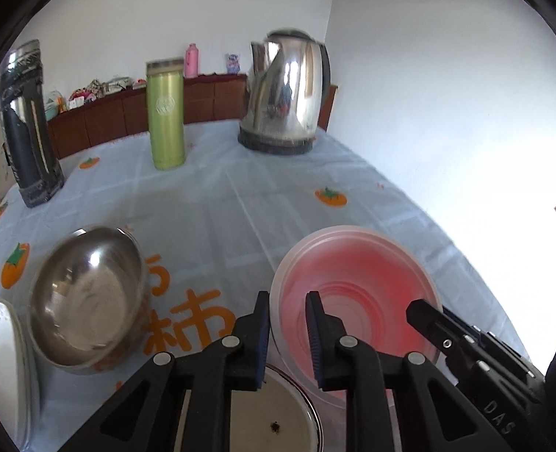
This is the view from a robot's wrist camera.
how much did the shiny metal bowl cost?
can't tell from the photo

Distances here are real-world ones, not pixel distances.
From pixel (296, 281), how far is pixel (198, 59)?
about 239.8 cm

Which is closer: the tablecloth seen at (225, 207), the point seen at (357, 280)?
the point seen at (357, 280)

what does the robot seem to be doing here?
it looks like it's gripping or reaching for the pink container on the table.

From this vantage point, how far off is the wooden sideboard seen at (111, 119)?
about 142.4 cm

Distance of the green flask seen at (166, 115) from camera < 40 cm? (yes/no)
yes

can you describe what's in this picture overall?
a table with a grey patterned cloth holds a pink cup or bowl, a shiny metal bowl, some white dishes, a green cylinder and a tall metal jug-like pot. black gripper parts reach in from the lower right, and there's a dark reddish-brown piece of furniture against the back wall.

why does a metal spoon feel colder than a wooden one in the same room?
metal conducts heat away from your hand faster than wood does.

